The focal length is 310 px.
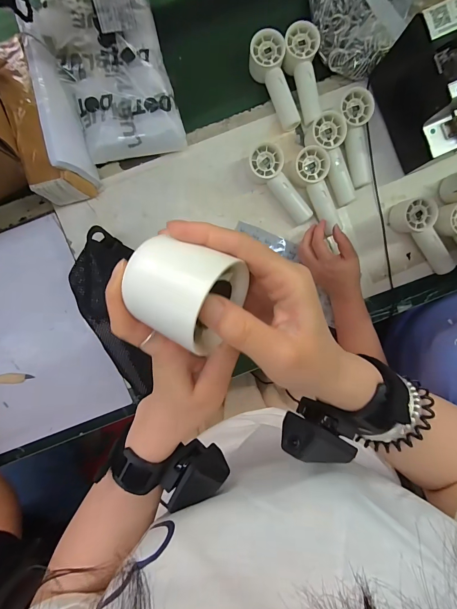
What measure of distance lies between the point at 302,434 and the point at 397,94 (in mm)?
589

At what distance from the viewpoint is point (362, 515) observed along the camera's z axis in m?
0.202

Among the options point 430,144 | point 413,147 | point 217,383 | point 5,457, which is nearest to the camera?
point 217,383

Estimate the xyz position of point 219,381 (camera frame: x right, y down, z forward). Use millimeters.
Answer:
(-6, 53, 212)

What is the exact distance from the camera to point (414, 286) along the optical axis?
67.6cm

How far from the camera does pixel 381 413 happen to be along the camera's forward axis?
20.9 centimetres

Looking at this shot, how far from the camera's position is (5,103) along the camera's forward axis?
489mm

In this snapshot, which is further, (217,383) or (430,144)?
(430,144)

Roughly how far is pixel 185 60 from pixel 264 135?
0.203 meters

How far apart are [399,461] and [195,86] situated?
0.660 m

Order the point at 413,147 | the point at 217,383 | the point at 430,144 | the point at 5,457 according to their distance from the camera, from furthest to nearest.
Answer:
the point at 5,457 → the point at 413,147 → the point at 430,144 → the point at 217,383

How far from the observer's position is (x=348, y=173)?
0.539 meters

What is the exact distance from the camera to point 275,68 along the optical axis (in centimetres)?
50.9

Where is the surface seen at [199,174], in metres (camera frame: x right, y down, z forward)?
(-0.052, -0.233, 0.547)

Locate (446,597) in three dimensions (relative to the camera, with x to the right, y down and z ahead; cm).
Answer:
(10.6, 14.2, 14.8)

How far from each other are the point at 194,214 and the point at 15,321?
393 mm

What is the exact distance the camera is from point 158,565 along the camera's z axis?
202mm

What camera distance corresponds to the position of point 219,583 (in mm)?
185

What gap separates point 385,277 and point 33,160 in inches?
24.73

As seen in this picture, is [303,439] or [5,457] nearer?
[303,439]

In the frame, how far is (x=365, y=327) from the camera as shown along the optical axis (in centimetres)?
52.5

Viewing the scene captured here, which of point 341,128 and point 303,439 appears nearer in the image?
point 303,439

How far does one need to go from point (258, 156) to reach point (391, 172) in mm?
252
